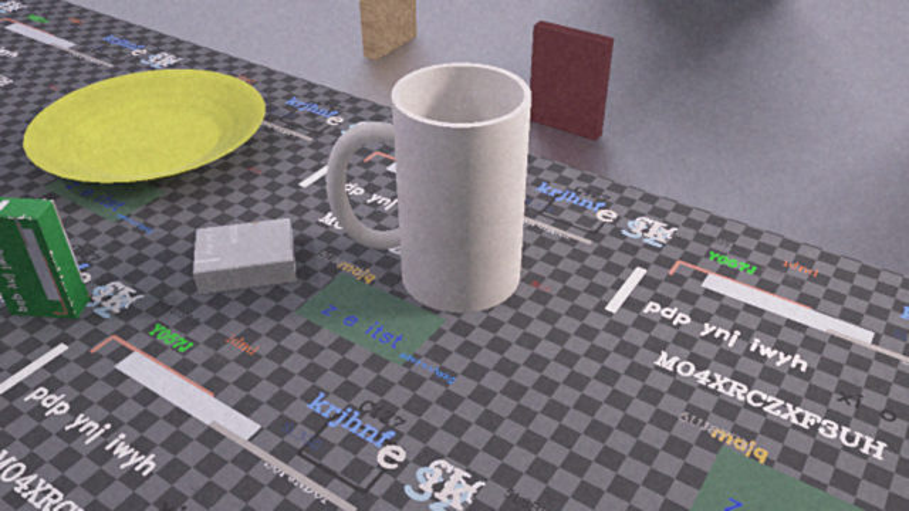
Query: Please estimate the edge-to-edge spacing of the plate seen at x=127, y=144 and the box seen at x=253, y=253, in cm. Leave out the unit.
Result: 6
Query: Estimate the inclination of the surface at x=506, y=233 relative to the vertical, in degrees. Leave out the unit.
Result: 0
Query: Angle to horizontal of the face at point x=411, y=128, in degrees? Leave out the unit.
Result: 90
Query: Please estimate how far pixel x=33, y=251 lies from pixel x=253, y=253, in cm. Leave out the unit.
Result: 11
